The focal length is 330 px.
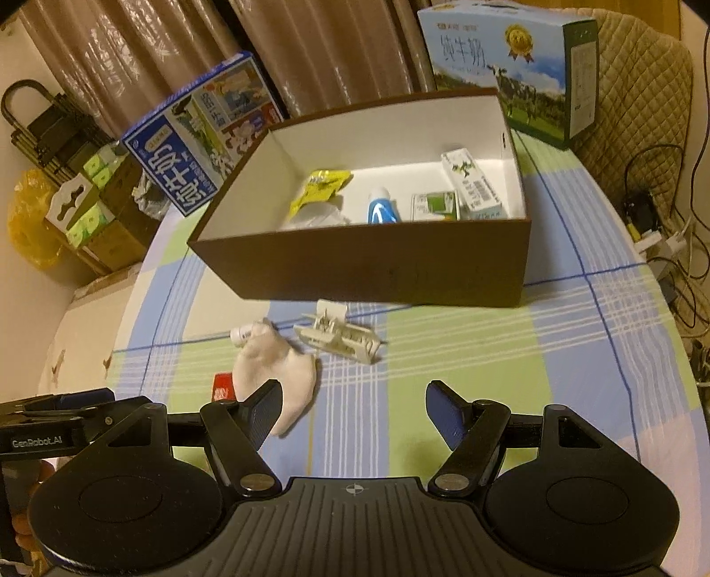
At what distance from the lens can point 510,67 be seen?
0.347 m

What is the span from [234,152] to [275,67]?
0.978 m

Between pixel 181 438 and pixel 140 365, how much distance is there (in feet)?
1.503

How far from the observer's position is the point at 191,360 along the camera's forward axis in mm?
404

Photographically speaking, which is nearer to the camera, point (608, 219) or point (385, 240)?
point (385, 240)

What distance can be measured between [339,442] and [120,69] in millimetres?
1922

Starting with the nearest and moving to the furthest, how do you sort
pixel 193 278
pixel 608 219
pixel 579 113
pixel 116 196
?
pixel 608 219 < pixel 579 113 < pixel 193 278 < pixel 116 196

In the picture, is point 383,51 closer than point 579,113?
No

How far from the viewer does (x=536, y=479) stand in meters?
0.053

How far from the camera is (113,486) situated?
0.045 metres

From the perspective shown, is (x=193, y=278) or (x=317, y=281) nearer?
(x=317, y=281)

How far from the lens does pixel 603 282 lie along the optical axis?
10.88 inches

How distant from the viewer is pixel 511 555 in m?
0.037

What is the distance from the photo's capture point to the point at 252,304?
16.46 inches

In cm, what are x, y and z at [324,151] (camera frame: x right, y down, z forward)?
(-4.7, -24.3, 47.3)

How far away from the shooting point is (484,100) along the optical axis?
1.099 ft

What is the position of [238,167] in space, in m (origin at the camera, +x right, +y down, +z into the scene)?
(-0.157, -0.192, 0.404)

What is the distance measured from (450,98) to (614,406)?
392mm

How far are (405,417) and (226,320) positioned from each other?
0.880 ft

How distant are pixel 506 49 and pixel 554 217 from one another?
0.845 ft

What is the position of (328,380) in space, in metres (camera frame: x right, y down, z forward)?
(-0.026, 0.073, 0.329)

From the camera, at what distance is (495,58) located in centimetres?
35.4

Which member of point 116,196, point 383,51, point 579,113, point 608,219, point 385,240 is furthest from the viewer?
point 383,51
